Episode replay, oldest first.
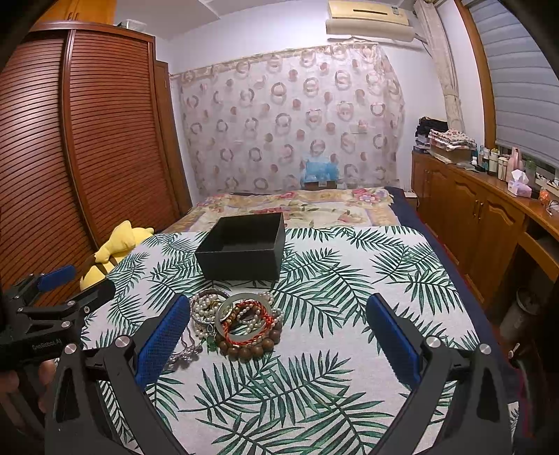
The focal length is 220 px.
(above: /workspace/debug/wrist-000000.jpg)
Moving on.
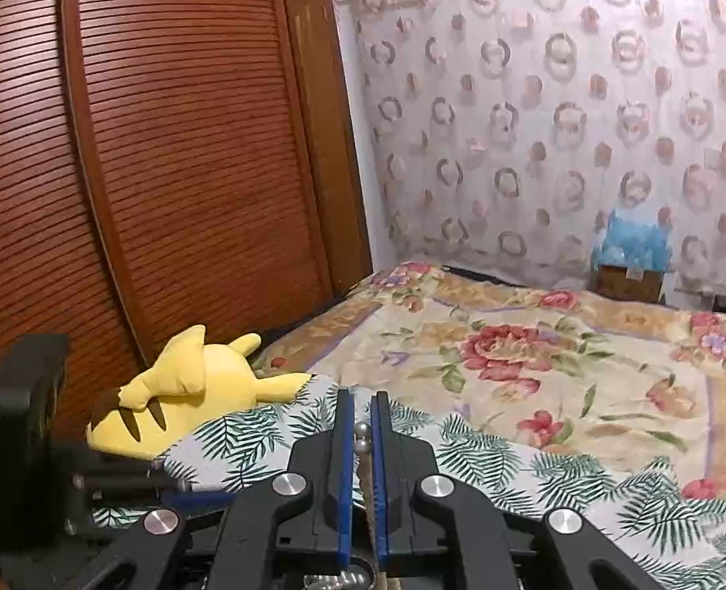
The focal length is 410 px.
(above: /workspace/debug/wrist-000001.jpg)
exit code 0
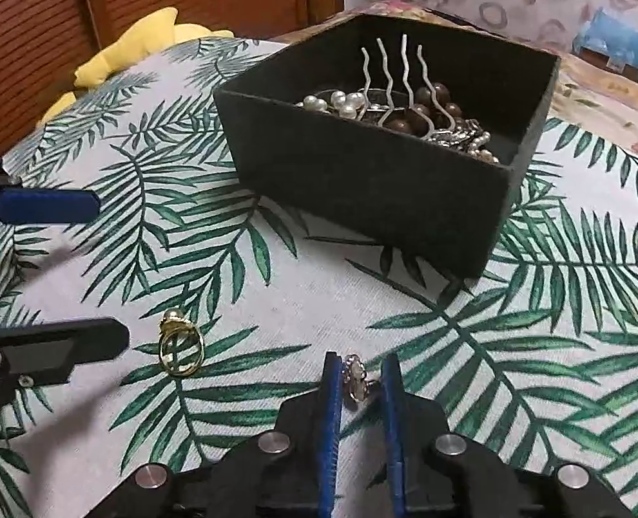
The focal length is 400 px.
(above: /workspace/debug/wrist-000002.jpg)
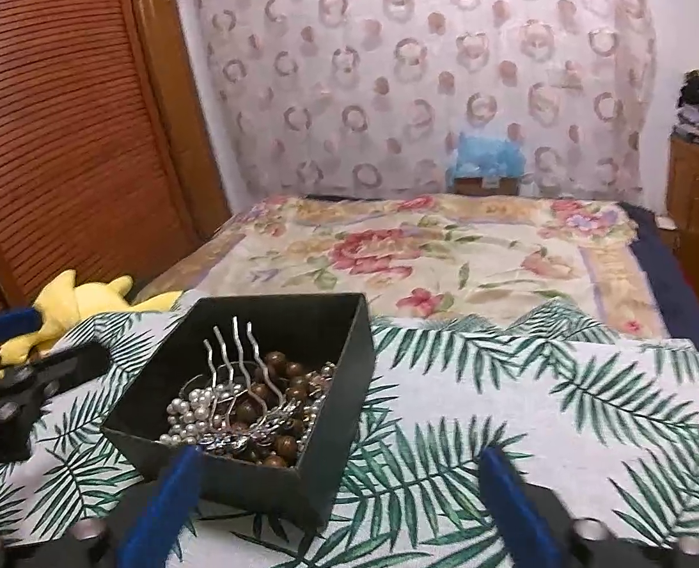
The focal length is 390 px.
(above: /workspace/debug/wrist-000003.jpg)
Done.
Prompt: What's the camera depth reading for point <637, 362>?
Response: 22.0 centimetres.

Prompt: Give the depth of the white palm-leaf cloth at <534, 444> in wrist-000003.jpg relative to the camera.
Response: 19.0 centimetres.

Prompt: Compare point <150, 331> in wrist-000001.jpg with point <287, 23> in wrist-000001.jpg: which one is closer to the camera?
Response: Point <150, 331> in wrist-000001.jpg.

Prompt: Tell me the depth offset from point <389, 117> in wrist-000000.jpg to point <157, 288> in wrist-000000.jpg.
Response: -132.2 centimetres.

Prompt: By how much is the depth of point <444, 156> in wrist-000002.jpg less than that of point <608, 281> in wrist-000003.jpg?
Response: 68.4 centimetres.

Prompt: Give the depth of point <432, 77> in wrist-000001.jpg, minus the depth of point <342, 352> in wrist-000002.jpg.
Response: 173.3 centimetres.

